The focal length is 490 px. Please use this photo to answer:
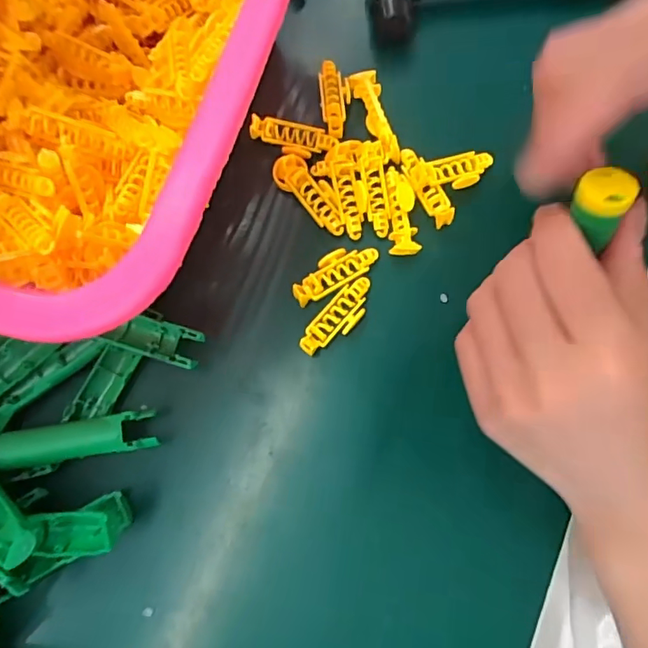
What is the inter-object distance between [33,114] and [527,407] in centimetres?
23.1

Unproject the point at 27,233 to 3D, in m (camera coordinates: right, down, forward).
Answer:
(-0.116, -0.036, 0.195)

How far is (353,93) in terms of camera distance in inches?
11.00

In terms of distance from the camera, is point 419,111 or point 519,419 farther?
point 419,111

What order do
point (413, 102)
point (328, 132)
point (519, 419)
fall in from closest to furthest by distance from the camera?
point (519, 419) < point (328, 132) < point (413, 102)

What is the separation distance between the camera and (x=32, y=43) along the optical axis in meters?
0.249

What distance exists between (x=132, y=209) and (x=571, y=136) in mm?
183

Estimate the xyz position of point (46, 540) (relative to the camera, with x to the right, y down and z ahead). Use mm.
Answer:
(-122, 95, 221)

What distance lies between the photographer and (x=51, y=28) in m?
0.256

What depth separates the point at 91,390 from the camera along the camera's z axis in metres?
0.251

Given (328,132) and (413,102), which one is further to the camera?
(413,102)

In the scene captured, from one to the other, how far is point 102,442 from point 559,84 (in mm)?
241

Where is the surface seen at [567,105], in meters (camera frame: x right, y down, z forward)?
(0.086, -0.077, 0.168)

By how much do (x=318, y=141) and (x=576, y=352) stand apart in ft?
0.600

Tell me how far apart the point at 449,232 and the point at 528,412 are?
0.124 metres

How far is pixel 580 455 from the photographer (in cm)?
17.4

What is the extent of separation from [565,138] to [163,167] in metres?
0.160

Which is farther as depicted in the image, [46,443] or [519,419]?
[46,443]

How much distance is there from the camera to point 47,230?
0.636 feet

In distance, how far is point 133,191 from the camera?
224mm

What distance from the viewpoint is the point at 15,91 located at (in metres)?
0.225

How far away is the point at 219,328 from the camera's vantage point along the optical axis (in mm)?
263

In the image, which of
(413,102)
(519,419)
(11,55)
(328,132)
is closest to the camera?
(519,419)
